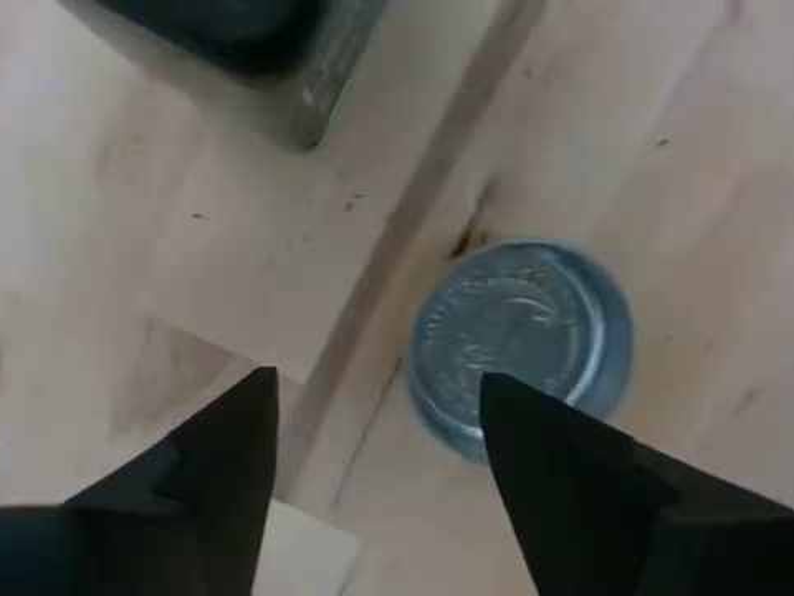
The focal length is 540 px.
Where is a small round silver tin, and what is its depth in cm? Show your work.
Location: (513, 345)
Edges: (405, 383), (625, 302)
Apparent size = sqrt((625 - 405)^2 + (383 - 302)^2) = 234 px
True size: about 5.6 cm
Distance from the camera = focal length * true size / apparent size = 540 * 5.6 / 234 = 12.9 cm
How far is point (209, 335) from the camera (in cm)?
13.1
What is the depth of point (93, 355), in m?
0.132
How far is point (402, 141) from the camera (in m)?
0.123
